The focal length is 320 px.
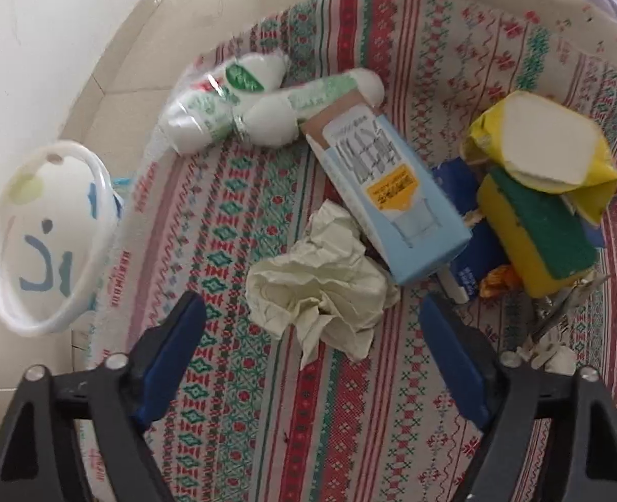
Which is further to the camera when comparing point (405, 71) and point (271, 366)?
point (405, 71)

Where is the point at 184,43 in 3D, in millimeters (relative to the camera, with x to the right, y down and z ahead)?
(-334, -536, 649)

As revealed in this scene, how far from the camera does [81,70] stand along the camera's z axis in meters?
0.49

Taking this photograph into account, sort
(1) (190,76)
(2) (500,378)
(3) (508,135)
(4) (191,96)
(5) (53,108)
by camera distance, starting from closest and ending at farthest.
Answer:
(2) (500,378), (3) (508,135), (4) (191,96), (1) (190,76), (5) (53,108)

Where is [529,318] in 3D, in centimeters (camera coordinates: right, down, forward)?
(17.2, 5.8, 19.9)

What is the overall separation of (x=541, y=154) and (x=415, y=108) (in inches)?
4.64

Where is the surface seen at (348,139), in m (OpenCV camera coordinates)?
(0.023, -0.066, 0.177)

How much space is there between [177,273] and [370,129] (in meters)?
0.15

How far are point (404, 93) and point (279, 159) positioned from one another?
4.78 inches

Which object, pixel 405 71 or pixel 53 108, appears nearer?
pixel 405 71

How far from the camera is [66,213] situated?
236 mm

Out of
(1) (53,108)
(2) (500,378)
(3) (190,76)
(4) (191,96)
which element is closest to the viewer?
(2) (500,378)

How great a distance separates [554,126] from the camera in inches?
5.80

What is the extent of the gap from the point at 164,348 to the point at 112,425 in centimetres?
3.0

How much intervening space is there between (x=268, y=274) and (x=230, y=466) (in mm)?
135

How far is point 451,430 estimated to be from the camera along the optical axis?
6.92 inches

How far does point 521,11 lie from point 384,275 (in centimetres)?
20.9

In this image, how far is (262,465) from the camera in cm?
16.5

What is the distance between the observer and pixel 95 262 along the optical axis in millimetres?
194

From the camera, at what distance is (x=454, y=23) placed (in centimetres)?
15.9

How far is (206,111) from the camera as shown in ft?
0.64

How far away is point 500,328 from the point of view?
19.5cm

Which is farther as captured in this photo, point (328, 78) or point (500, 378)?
point (328, 78)
